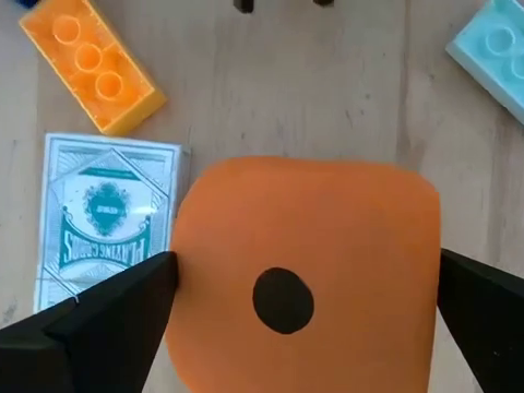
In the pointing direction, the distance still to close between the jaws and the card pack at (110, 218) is 0.056 m.
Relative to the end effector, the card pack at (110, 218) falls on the left.
